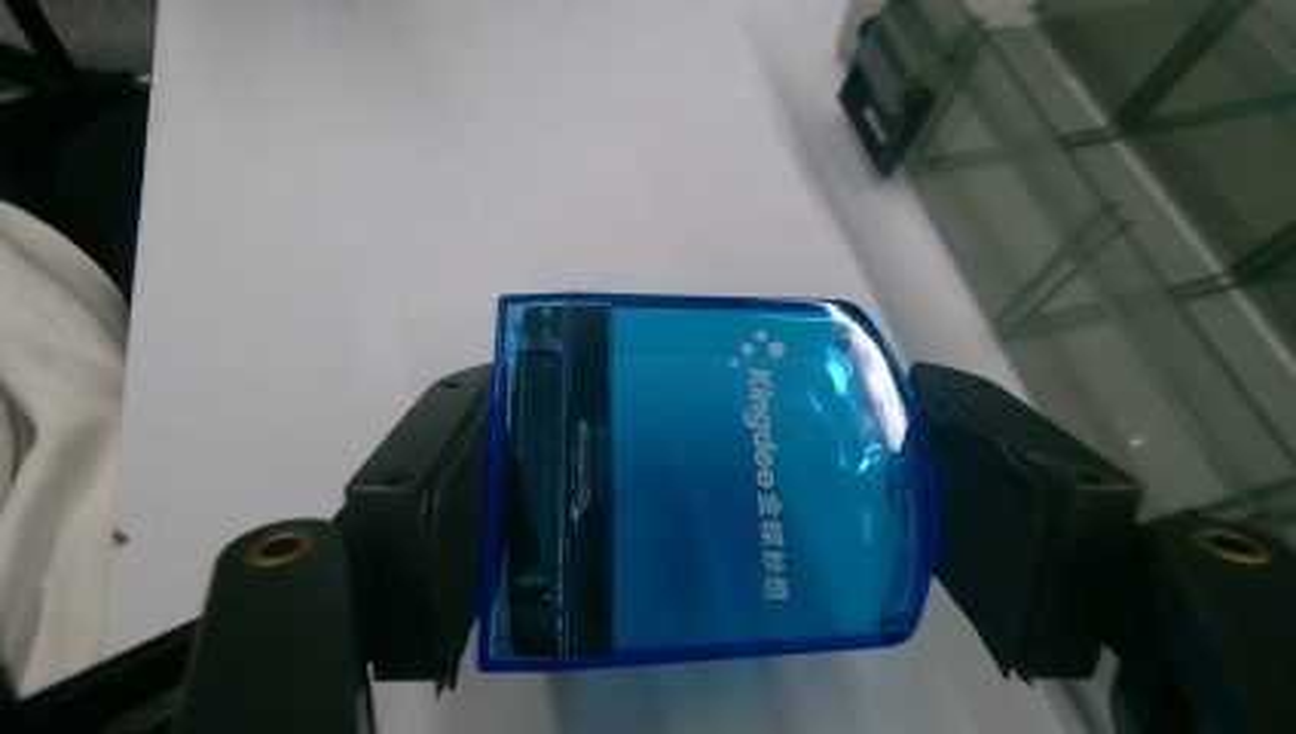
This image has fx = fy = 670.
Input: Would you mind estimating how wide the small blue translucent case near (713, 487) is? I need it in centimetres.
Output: Around 5.2 cm across.
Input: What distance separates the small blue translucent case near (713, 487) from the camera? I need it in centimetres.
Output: Its depth is about 7.6 cm.
